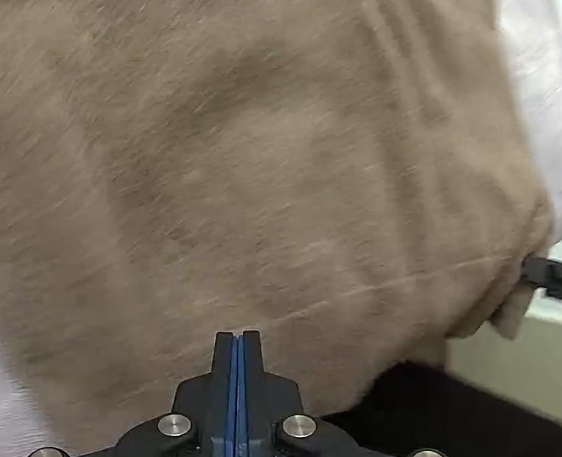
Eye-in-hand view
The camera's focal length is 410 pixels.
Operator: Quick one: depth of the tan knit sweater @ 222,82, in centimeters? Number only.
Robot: 14.8
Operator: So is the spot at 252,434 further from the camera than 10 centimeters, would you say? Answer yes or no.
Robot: No.
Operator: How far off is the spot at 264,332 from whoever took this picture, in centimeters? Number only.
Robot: 16.4
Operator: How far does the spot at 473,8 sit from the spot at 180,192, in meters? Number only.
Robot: 0.292
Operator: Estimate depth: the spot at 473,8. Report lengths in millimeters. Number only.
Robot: 278
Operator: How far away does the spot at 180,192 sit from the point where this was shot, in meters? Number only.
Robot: 0.142
